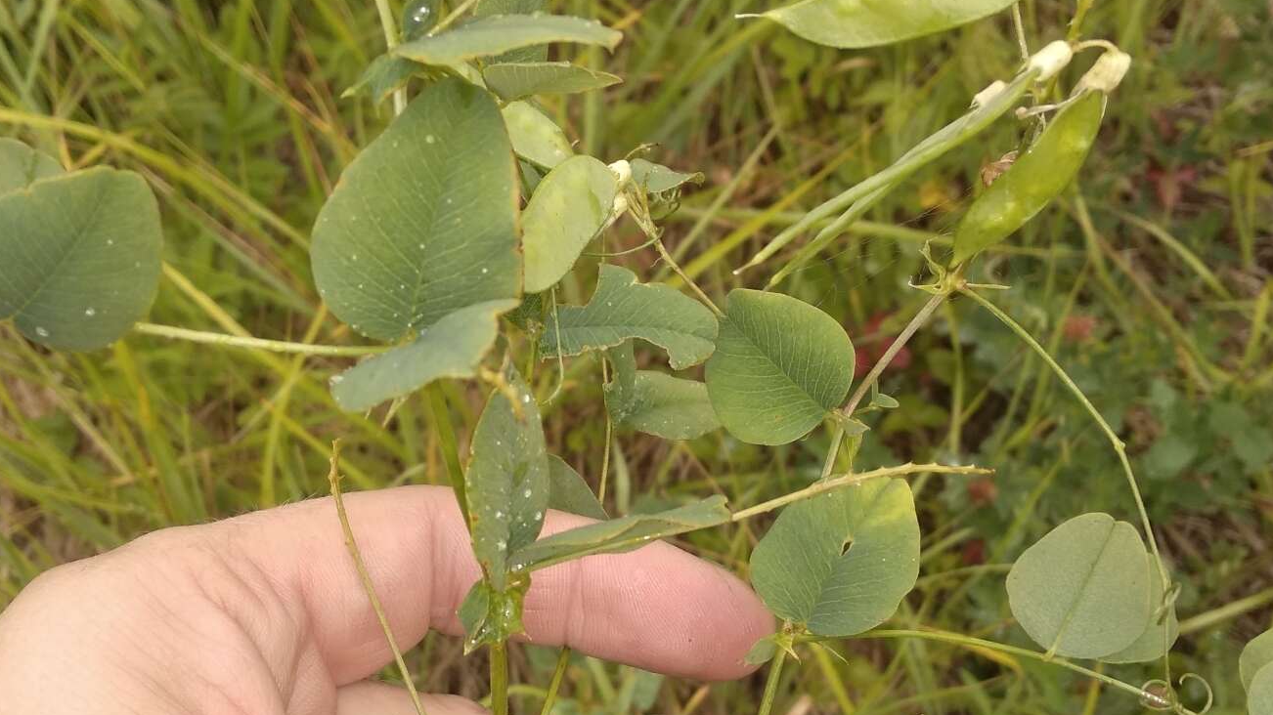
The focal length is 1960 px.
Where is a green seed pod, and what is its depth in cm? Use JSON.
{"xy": [1030, 178], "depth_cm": 24.6}
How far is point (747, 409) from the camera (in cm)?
28.9
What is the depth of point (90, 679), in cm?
32.7
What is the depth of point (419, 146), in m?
0.224
